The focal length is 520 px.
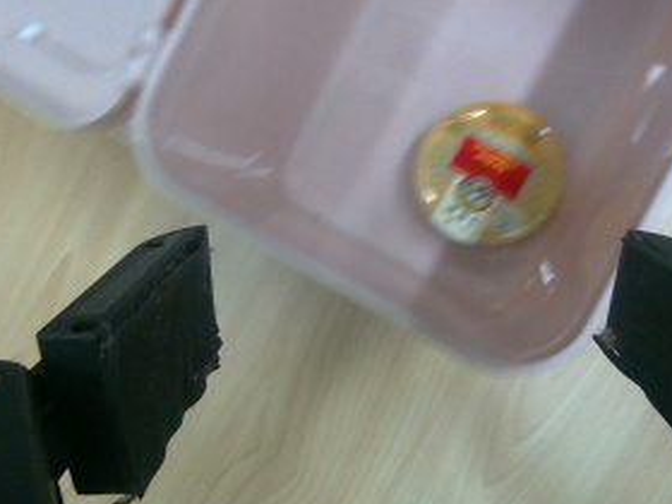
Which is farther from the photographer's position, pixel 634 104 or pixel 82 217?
pixel 82 217

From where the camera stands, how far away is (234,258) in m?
0.30

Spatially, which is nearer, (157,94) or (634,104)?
(157,94)

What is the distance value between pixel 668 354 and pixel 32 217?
1.150 feet

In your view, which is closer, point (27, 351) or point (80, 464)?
point (80, 464)

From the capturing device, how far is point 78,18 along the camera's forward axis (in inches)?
9.20

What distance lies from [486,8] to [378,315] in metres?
0.17

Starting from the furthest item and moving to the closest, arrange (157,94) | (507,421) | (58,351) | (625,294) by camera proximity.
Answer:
(507,421) > (157,94) > (625,294) > (58,351)

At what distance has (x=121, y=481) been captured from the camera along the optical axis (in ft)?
0.24

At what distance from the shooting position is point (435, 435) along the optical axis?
0.28 meters

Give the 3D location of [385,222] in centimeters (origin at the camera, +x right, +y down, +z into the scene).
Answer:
(2.7, -1.6, 28.1)

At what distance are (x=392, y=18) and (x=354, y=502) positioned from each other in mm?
267

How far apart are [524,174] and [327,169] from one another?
104 millimetres

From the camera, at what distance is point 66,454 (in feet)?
0.23

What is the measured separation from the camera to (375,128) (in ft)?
0.92

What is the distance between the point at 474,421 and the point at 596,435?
6.2 cm

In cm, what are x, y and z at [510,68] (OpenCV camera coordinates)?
(9.1, -9.6, 26.4)

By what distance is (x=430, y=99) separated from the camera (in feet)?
0.90

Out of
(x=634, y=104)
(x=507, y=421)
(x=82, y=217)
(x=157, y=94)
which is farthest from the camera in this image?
(x=82, y=217)

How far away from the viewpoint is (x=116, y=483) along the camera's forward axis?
7.3 cm

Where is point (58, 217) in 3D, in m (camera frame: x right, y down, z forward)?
(-0.169, -0.022, 0.328)

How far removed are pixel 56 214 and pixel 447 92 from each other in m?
0.24

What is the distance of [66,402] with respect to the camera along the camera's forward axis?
0.227 ft
